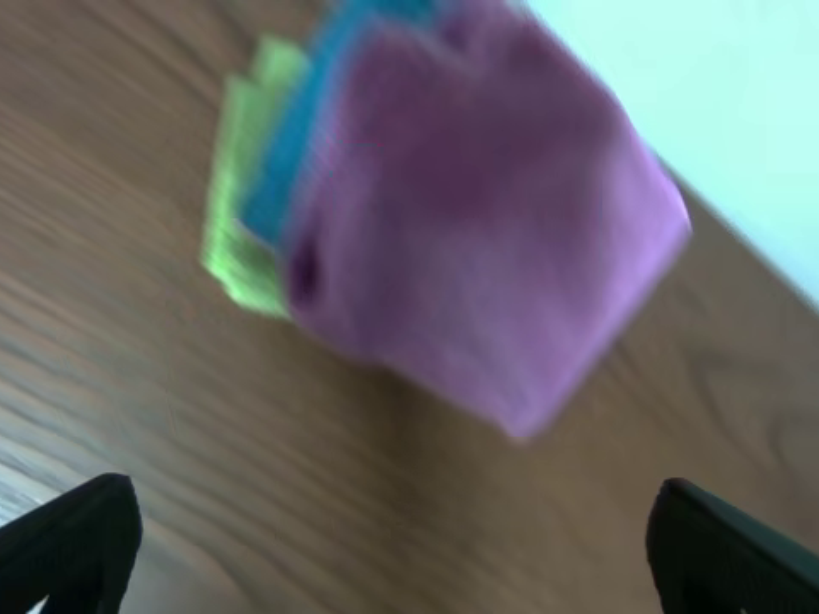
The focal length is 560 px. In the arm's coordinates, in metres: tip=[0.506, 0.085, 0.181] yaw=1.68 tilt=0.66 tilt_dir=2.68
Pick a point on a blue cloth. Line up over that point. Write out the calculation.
Blue cloth: pixel (265, 212)
Spot straight below the gripper: (232, 406)
Gap right in the picture ~ -0.002 m
Gap up in the picture ~ 0.077 m
Picture right, in the arm's axes = (cos(yaw), sin(yaw)) = (cos(1.68), sin(1.68)) = (-0.109, 0.994)
Picture up, in the arm's axes = (-sin(yaw), cos(yaw)) = (-0.994, -0.109)
Move = gap right * picture right + gap up * picture up = -0.002 * (-0.109, 0.994) + 0.077 * (-0.994, -0.109) = (-0.076, -0.010) m
Goal = tip + move = (0.506, 0.085) + (-0.076, -0.010) = (0.430, 0.075) m
Distance to move = sqrt((-0.076)**2 + (-0.010)**2) = 0.077 m
Already lined up (within 0.02 m)? 0.077 >= 0.02, so no
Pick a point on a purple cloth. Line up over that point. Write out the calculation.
Purple cloth: pixel (492, 227)
Spot straight below the gripper: (232, 406)
Gap right in the picture ~ 0.082 m
Gap up in the picture ~ 0.076 m
Picture right, in the arm's axes = (cos(yaw), sin(yaw)) = (cos(1.68), sin(1.68)) = (-0.109, 0.994)
Picture up, in the arm's axes = (-sin(yaw), cos(yaw)) = (-0.994, -0.109)
Move = gap right * picture right + gap up * picture up = 0.082 * (-0.109, 0.994) + 0.076 * (-0.994, -0.109) = (-0.084, 0.073) m
Goal = tip + move = (0.506, 0.085) + (-0.084, 0.073) = (0.422, 0.158) m
Distance to move = sqrt((-0.084)**2 + 0.073**2) = 0.111 m
Already lined up (within 0.02 m)? 0.111 >= 0.02, so no
